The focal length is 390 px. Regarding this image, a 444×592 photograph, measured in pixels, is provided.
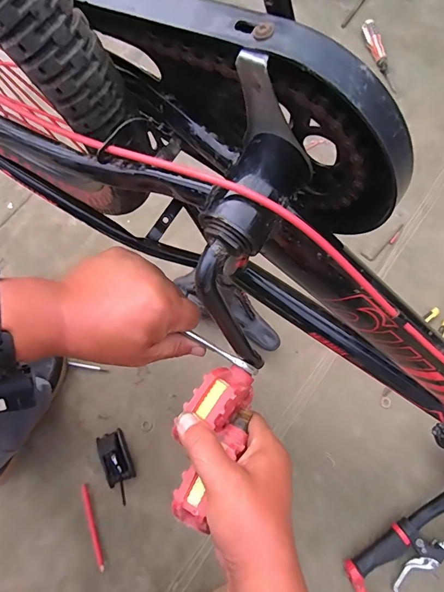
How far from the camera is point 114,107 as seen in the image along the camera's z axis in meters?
0.28

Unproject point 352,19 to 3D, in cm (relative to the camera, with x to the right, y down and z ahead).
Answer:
(31.0, -65.8, 93.7)

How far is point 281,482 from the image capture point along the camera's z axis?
283 millimetres

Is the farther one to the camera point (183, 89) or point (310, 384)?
point (310, 384)

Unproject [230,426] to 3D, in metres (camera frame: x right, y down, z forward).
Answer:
(0.007, 0.109, 0.328)

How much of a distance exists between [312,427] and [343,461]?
7.4 cm

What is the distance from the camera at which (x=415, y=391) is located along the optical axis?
459 millimetres

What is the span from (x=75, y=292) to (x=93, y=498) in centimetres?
51.7

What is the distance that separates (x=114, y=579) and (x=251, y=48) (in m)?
0.77

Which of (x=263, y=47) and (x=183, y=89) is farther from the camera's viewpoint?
(x=183, y=89)

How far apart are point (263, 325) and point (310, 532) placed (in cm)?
35.5

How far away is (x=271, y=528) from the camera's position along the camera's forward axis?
0.26 metres

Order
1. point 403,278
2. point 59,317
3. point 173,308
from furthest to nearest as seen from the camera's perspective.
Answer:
point 403,278 → point 173,308 → point 59,317

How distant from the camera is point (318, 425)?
0.71 meters

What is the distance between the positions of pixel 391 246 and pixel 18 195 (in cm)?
78.8

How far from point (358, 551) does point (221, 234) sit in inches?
25.20

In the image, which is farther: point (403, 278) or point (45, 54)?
point (403, 278)

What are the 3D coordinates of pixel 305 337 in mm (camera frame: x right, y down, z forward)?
(159, 78, 745)

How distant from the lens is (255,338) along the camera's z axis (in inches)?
27.99

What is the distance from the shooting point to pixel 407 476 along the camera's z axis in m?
0.65

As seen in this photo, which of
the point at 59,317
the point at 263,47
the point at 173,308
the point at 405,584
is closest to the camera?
the point at 263,47

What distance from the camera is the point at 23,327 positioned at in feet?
0.87

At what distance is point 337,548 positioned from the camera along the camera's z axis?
64.5cm
